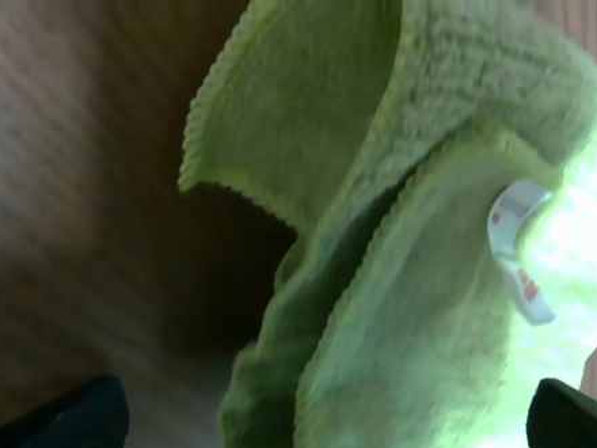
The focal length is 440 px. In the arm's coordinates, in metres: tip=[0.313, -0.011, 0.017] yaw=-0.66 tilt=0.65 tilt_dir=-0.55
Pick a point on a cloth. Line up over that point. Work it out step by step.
Cloth: at (430, 272)
Going straight down, the gripper lands at: (319, 401)
Offset right in the picture ≈ 0.029 m
Offset up in the picture ≈ 0.023 m
Picture right, in the arm's axes = (cos(yaw), sin(yaw)) = (cos(-0.66), sin(-0.66)) = (0.790, -0.613)
Picture up, in the arm's axes = (-sin(yaw), cos(yaw)) = (0.613, 0.790)
Move = offset right * picture right + offset up * picture up = 0.029 * (0.790, -0.613) + 0.023 * (0.613, 0.790) = (0.037, 0.000) m
Target = tip + move = (0.313, -0.011) + (0.037, 0.000) = (0.350, -0.011) m
Distance to move = sqrt(0.037^2 + 0.000^2) = 0.037 m
Lined up to begin with (within 0.02 m)? 0.037 >= 0.02, so no
